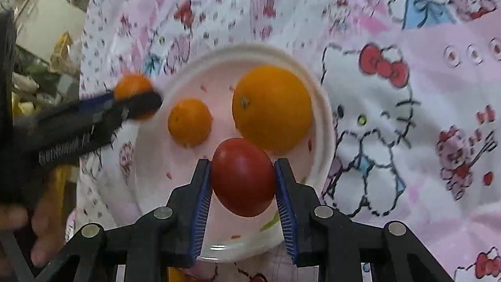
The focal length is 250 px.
### With a depth crop keeping only points farther than some threshold, which of the small mandarin at (189, 121) or the red tomato at (244, 190) could be kept while the other is removed?
A. the small mandarin
B. the red tomato
A.

### In a nearest-first ordering of the red tomato at (244, 190) and the small mandarin at (189, 121) by distance from the camera, would placing the small mandarin at (189, 121) first be wrong or correct?
A. correct
B. wrong
B.

### If this photo were printed and then turned round through a half circle, which side would the pink cartoon-cat cloth at (433, 5) be on, right or left?
A. left
B. right
A.

